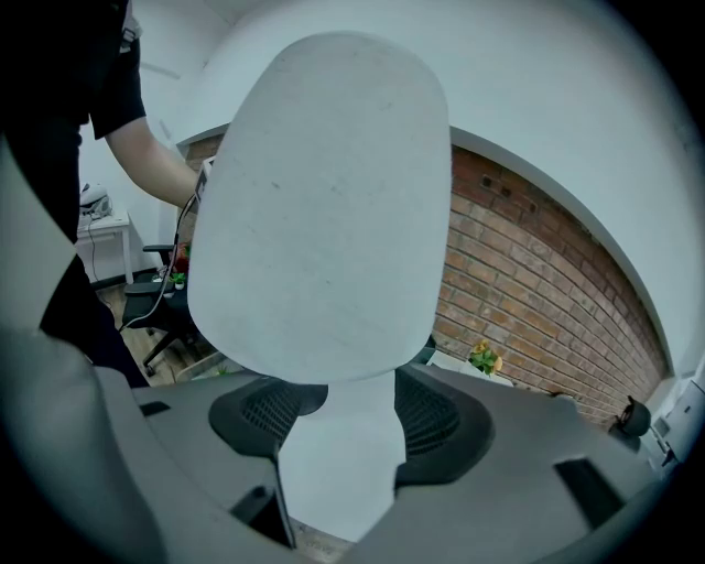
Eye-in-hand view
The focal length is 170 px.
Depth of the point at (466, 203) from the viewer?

46.8 centimeters.

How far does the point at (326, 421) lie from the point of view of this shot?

26.2 centimeters.

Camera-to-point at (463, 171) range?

44.4 centimeters.

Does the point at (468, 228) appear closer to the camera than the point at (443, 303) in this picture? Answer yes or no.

Yes.

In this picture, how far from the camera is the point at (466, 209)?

47.3 centimeters.

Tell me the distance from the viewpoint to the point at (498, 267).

47.0 centimeters.

